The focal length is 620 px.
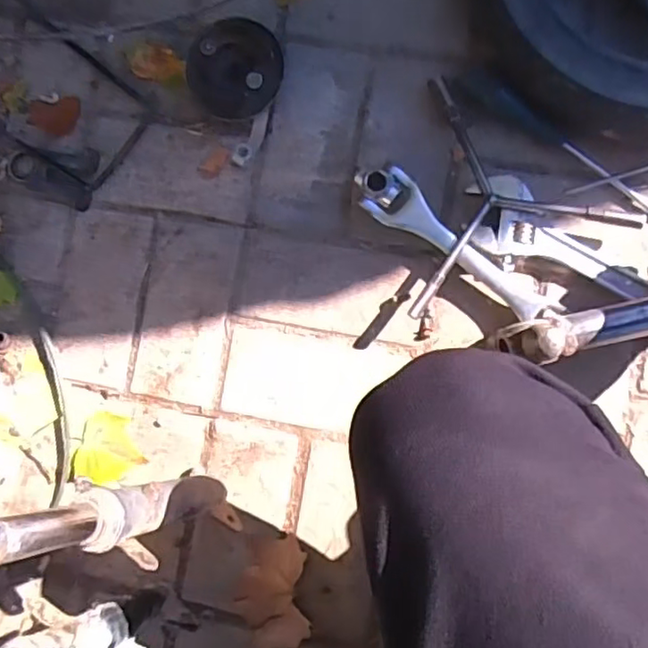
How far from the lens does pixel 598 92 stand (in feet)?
1.750

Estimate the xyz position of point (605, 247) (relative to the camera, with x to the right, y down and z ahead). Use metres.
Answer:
(0.270, -0.073, 0.591)

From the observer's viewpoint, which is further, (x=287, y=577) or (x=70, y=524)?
(x=287, y=577)

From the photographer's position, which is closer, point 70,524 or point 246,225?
point 70,524

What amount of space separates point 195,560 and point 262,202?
38.2 centimetres

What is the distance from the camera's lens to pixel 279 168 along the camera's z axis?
645 millimetres

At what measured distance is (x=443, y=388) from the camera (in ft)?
1.072

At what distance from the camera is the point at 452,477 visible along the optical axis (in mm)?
312

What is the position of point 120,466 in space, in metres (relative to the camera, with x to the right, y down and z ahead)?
(-0.219, 0.154, 0.670)

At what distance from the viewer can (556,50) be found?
54.5 centimetres

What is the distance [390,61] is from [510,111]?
13.8cm

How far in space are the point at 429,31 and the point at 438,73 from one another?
0.154 ft

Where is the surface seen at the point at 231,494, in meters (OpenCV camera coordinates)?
(-0.096, 0.177, 0.645)

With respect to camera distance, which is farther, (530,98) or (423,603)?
(530,98)

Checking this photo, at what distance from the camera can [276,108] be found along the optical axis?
2.118 ft

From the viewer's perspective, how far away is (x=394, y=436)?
0.329 meters

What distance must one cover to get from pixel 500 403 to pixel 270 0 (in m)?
0.525

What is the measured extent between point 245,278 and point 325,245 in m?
0.092

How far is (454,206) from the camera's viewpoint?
614mm

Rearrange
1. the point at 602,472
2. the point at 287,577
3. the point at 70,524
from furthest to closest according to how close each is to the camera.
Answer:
the point at 287,577 > the point at 70,524 > the point at 602,472

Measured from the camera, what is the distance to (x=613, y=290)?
58.0cm

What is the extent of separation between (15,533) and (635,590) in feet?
1.084

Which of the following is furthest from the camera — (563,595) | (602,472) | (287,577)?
(287,577)
